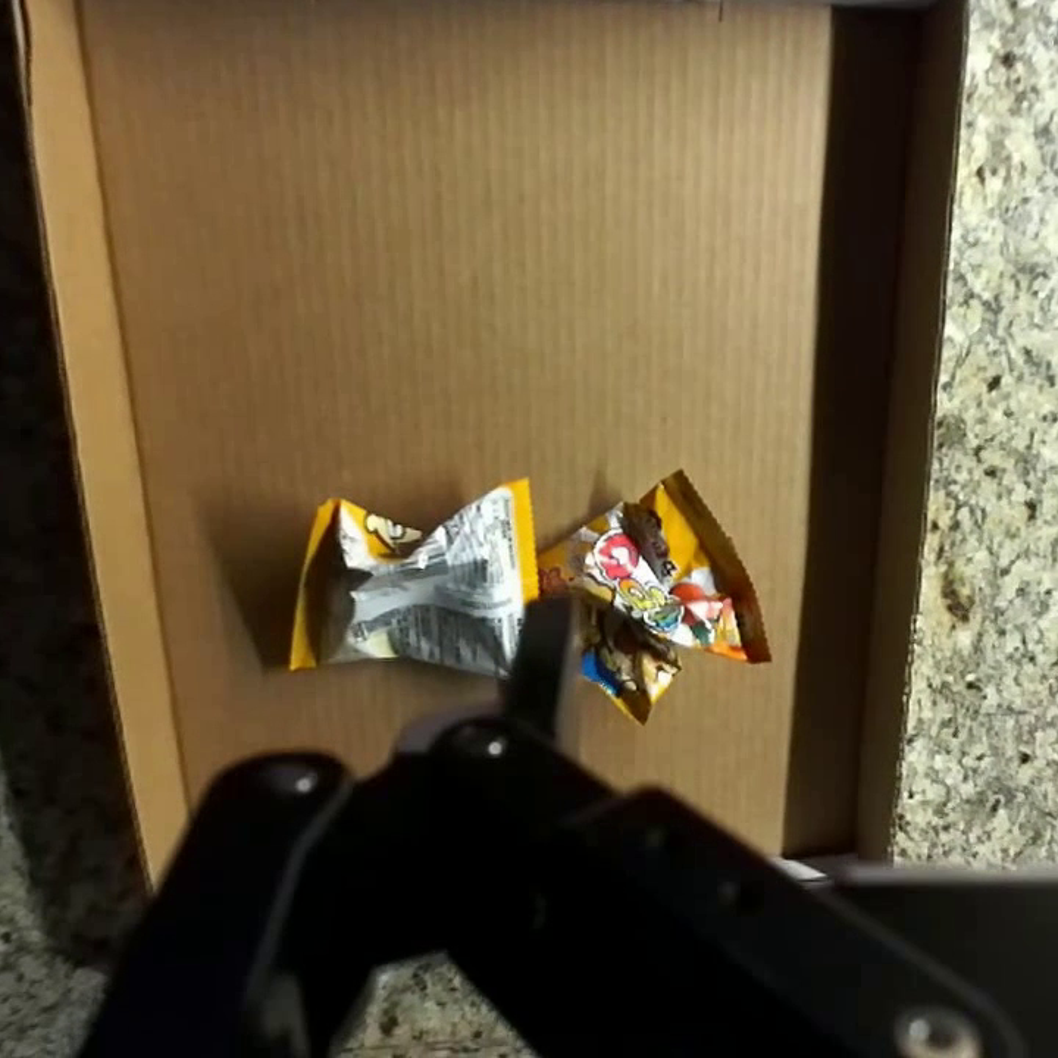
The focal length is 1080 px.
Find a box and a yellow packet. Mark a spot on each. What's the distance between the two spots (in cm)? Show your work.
Box: pixel (476, 244), depth ≈ 42.9 cm
Yellow packet: pixel (412, 592), depth ≈ 45.4 cm
Gap in the image plane ≈ 14.4 cm
Depth gap = 45.4 − 42.9 = 2.5 cm
Straight-line distance = √(gap in the image plane² + depth gap²) = √(14.4² + 2.5²) = 14.6 cm
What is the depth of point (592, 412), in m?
0.46
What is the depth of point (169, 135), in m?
0.40
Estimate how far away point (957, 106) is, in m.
0.42
